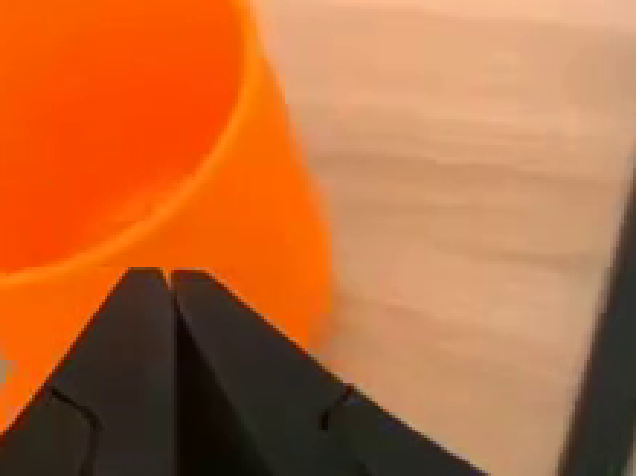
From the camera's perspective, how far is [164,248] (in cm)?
16.0

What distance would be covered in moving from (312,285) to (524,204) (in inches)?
2.30

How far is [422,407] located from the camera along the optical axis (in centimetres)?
22.7

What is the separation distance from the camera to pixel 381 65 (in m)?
0.28

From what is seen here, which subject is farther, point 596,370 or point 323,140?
point 323,140

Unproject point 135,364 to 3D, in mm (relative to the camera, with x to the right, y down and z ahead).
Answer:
(-16, 11, 80)

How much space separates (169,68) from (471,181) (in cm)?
8.3

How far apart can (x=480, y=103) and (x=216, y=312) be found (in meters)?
0.18

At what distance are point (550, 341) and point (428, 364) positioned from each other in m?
0.03

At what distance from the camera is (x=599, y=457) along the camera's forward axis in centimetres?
18.4

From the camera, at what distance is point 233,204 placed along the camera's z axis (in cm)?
17.0

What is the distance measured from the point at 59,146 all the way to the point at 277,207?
68 mm

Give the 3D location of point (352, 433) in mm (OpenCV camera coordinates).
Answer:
(2, 14, 72)

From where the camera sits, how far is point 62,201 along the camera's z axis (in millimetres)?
235

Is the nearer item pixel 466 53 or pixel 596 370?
pixel 596 370

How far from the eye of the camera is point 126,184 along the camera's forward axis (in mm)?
242

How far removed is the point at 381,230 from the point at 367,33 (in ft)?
0.21

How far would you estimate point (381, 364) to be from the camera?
9.19 inches

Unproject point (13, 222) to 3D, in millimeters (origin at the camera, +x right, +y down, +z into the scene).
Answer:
(-74, -3, 223)

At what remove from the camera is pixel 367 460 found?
6.8cm
